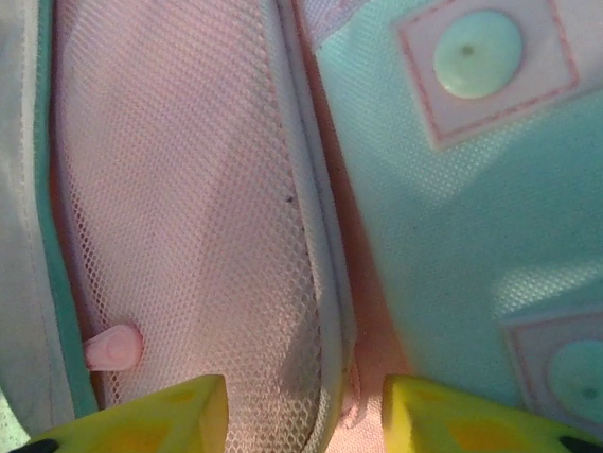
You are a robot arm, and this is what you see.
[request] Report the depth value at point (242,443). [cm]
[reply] 10.0 centimeters or so.
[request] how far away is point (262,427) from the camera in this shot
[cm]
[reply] Looks like 9.7 centimeters.
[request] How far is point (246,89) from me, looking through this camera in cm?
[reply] I'd estimate 9.6 centimeters.
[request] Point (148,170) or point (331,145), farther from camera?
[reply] Point (148,170), I'd say.
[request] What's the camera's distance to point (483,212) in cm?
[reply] Approximately 7.1 centimeters.
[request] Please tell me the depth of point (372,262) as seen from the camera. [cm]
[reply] I'd say 8.8 centimeters.
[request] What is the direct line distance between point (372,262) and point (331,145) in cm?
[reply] Close to 2.7 centimeters.
